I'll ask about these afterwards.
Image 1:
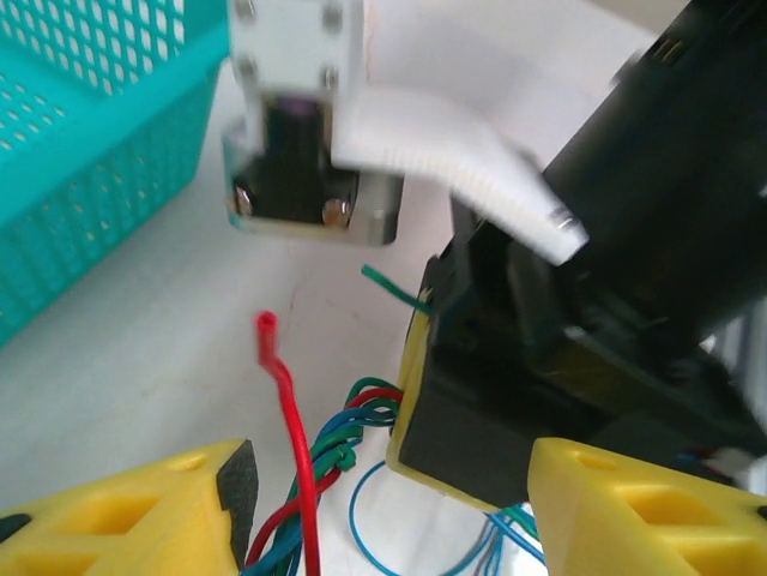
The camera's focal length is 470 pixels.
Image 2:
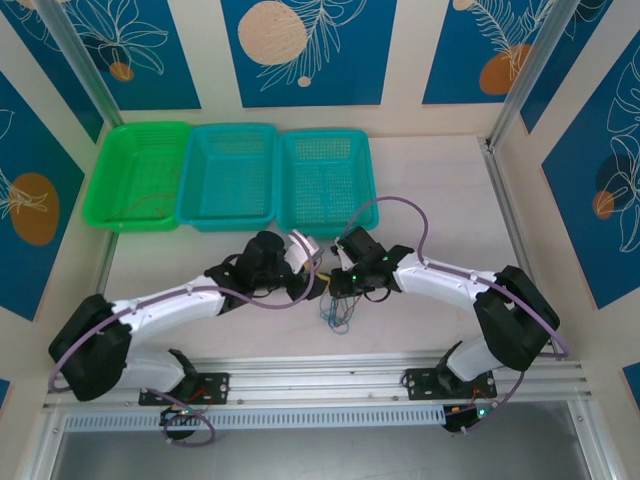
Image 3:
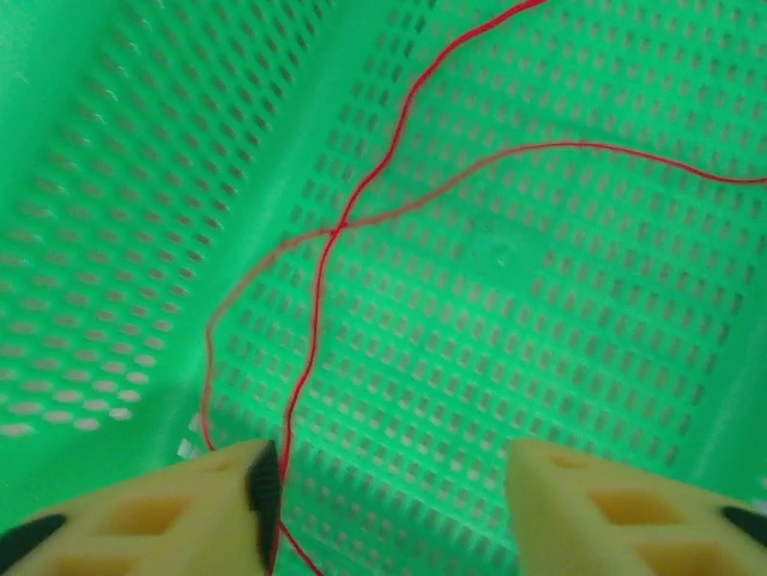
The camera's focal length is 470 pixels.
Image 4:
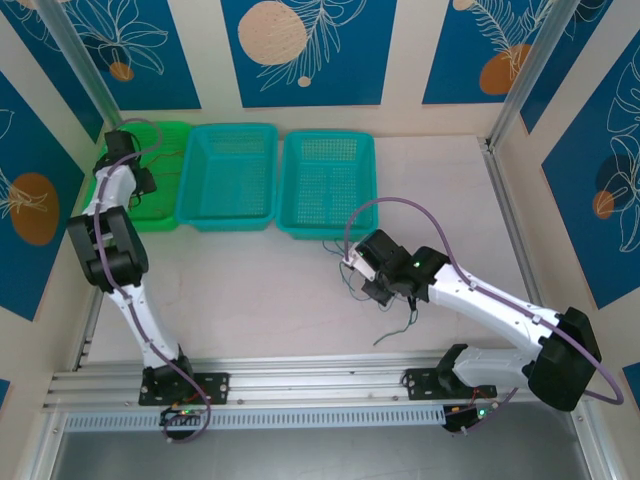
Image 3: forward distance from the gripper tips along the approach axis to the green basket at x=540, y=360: 74 mm
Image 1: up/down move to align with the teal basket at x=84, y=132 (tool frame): up 52 mm
